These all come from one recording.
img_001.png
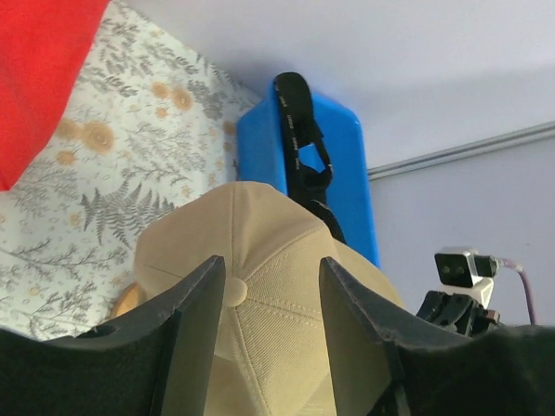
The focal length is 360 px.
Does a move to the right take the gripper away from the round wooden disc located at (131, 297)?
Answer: Yep
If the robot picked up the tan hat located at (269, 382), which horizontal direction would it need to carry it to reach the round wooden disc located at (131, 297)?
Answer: Left
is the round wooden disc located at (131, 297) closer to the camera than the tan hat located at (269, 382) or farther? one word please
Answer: Farther
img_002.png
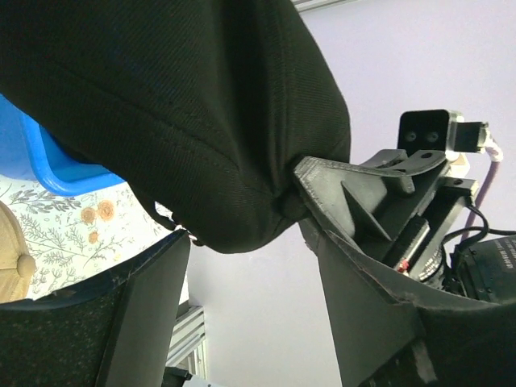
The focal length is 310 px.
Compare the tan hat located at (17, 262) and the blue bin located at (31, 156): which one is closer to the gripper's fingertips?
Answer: The tan hat
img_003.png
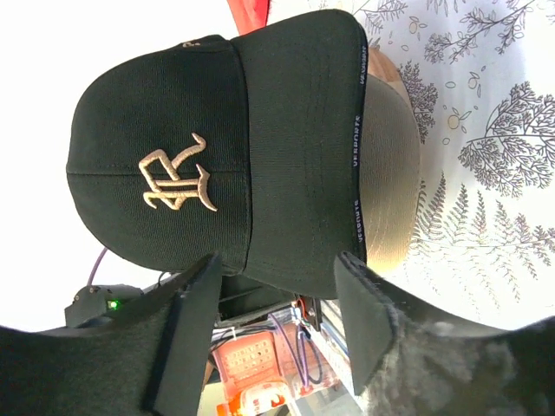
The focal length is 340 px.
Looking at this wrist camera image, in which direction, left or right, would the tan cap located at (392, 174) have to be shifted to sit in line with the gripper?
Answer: Left
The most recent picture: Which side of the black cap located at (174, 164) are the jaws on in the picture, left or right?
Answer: Right
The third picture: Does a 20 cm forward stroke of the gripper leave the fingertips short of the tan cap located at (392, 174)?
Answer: Nope
